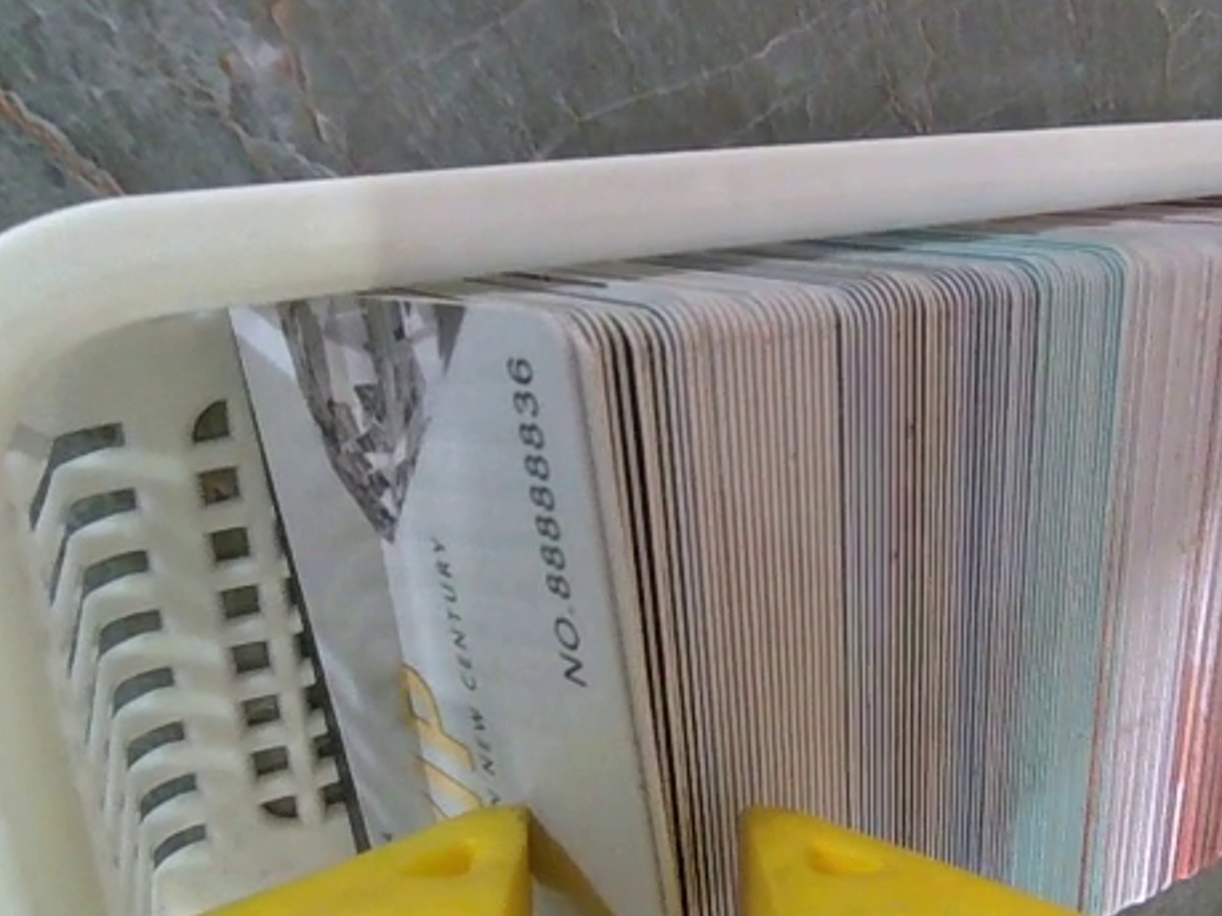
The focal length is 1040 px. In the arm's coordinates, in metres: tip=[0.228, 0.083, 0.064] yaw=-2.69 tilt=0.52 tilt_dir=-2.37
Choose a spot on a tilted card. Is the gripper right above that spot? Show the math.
Tilted card: at (515, 531)
Where the gripper would land: (648, 856)
Gap right in the picture ≈ -0.010 m
Gap up in the picture ≈ 0.032 m
Picture right, in the arm's axes = (cos(yaw), sin(yaw)) = (cos(-2.69), sin(-2.69)) = (-0.900, -0.436)
Picture up, in the arm's axes = (-sin(yaw), cos(yaw)) = (0.436, -0.900)
Move = gap right * picture right + gap up * picture up = -0.010 * (-0.900, -0.436) + 0.032 * (0.436, -0.900) = (0.023, -0.024) m
Goal = tip + move = (0.228, 0.083) + (0.023, -0.024) = (0.251, 0.059) m
Length of the move = sqrt(0.023^2 + (-0.024)^2) = 0.033 m
Lined up (within 0.02 m)? 0.033 >= 0.02, so no
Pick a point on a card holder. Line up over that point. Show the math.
Card holder: at (581, 195)
Where the gripper would land: (648, 856)
Gap right in the picture ≈ 0.000 m
Gap up in the picture ≈ 0.057 m
Picture right, in the arm's axes = (cos(yaw), sin(yaw)) = (cos(-2.69), sin(-2.69)) = (-0.900, -0.436)
Picture up, in the arm's axes = (-sin(yaw), cos(yaw)) = (0.436, -0.900)
Move = gap right * picture right + gap up * picture up = 0.000 * (-0.900, -0.436) + 0.057 * (0.436, -0.900) = (0.025, -0.051) m
Goal = tip + move = (0.228, 0.083) + (0.025, -0.051) = (0.253, 0.032) m
Length of the move = sqrt(0.025^2 + (-0.051)^2) = 0.057 m
Lined up before moving (within 0.02 m)? 0.057 >= 0.02, so no
